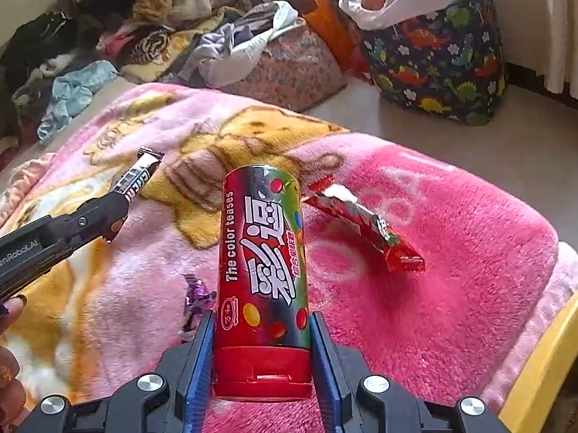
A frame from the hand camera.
Considering the gripper fingers open to 0.02 metres, is the red candy tube too wide to fit between them?
Yep.
Which way, left or right, should the dinosaur-print basket at pixel [436, 54] be dragged across the image to reach the red candy tube?
Left.
The red wrapper at pixel [364, 223] doesn't move. Which way, right or left, does the red candy tube need to travel in the image to reach it?
Right.
What horizontal direction, left or right, takes the purple wrapper at pixel [197, 295] to the dinosaur-print basket at pixel [436, 54] in this picture?
Right.
